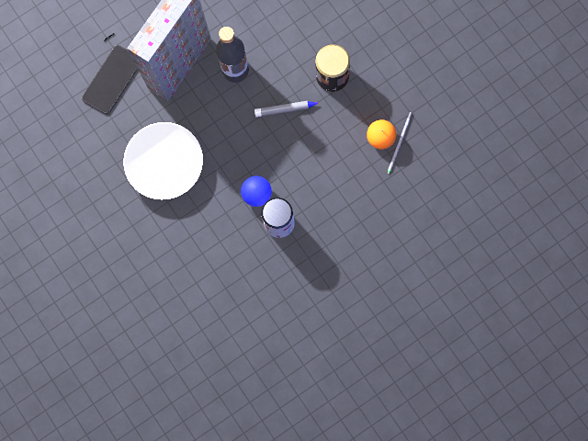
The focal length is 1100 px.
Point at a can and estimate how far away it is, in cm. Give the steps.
Pixel: (277, 217)
Edge pixels: (264, 221), (292, 213)
Size in pixels = √((292 - 264)² + (221 - 213)²) = 29 px
Real size ≈ 6.1 cm
Distance from the camera = focal length × real size / size in pixels = 1100 × 6.1 / 29 = 231.4 cm
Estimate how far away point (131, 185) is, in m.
2.39
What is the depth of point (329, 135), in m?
2.44
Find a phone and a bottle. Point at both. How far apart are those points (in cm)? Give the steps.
Phone: pixel (110, 80), depth ≈ 246.5 cm
Bottle: pixel (231, 56), depth ≈ 231.3 cm
Gap across the image ≈ 28.2 cm
Depth gap = 246.5 - 231.3 = 15.2 cm
Straight-line distance = √(gap across the image² + depth gap²) = √(28.2² + 15.2²) = 32.0 cm
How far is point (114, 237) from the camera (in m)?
2.41
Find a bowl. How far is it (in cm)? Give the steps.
Pixel: (163, 161)
Edge pixels: (124, 160), (202, 160)
Size in pixels = 202 - 124 = 78 px
Real size ≈ 17.1 cm
Distance from the camera = focal length × real size / size in pixels = 1100 × 17.1 / 78 = 241.2 cm
